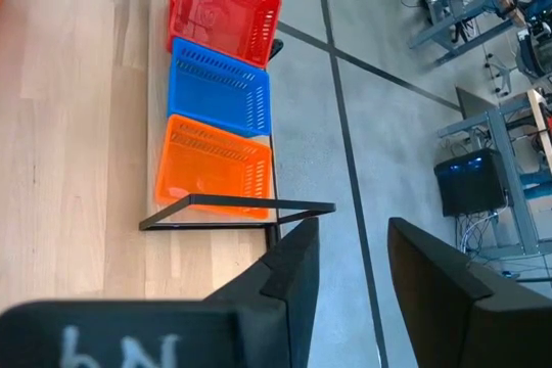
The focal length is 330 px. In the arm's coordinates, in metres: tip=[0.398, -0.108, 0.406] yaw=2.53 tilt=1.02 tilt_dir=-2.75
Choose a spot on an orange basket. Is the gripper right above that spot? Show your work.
Orange basket: pixel (215, 164)
Where the gripper would land: (94, 309)
Gap right in the image ≈ 0.096 m
Gap up in the image ≈ 0.206 m
Image right, in the arm's axes = (cos(yaw), sin(yaw)) = (cos(2.53), sin(2.53)) = (-0.819, 0.574)
Image up, in the arm's axes = (-sin(yaw), cos(yaw)) = (-0.574, -0.819)
Move = gap right × image right + gap up × image up = 0.096 × (-0.819, 0.574) + 0.206 × (-0.574, -0.819) = (-0.197, -0.114) m
New position = tip + move = (0.398, -0.108) + (-0.197, -0.114) = (0.201, -0.222) m
Length of the move = √((-0.197)² + (-0.114)²) = 0.228 m
Lined up (within 0.02 m)? 0.228 ≥ 0.02, so no
